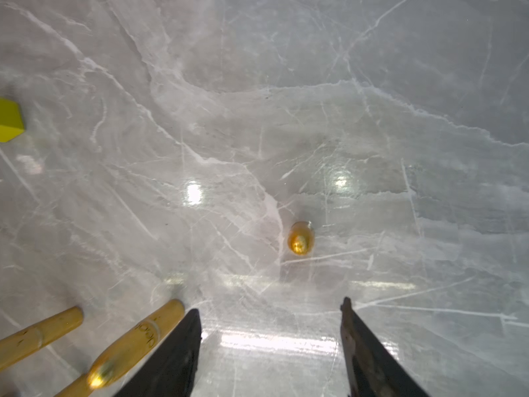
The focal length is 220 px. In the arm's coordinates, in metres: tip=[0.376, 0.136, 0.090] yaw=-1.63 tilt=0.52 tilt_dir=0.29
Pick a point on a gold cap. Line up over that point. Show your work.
Gold cap: at (300, 239)
Going straight down, the gripper lands at: (291, 266)
Gap right in the image ≈ 0.009 m
Gap up in the image ≈ 0.026 m
Image right, in the arm's axes = (cos(yaw), sin(yaw)) = (cos(-1.63), sin(-1.63)) = (-0.059, -0.998)
Image up, in the arm's axes = (-sin(yaw), cos(yaw)) = (0.998, -0.059)
Move = gap right × image right + gap up × image up = 0.009 × (-0.059, -0.998) + 0.026 × (0.998, -0.059) = (0.025, -0.011) m
Target = tip + move = (0.376, 0.136) + (0.025, -0.011) = (0.401, 0.125) m
Length of the move = √(0.025² + (-0.011)²) = 0.027 m
Lined up before moving (within 0.02 m)? 0.027 ≥ 0.02, so no
